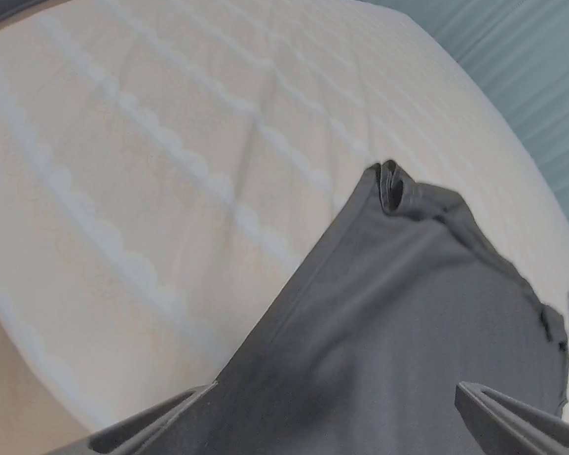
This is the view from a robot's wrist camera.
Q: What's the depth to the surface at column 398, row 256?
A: Maybe 208 mm.
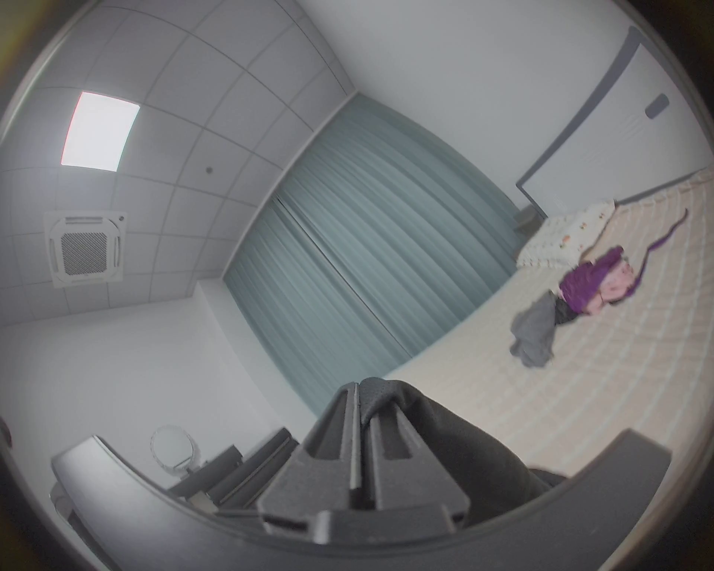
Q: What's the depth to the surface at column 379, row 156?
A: Maybe 1746 mm.
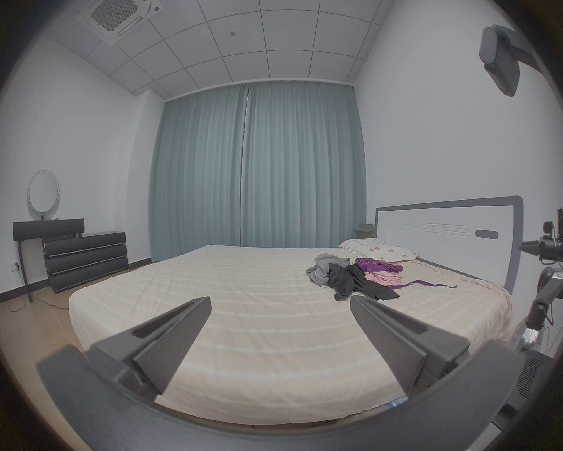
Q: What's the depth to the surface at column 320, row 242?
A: Maybe 1946 mm.
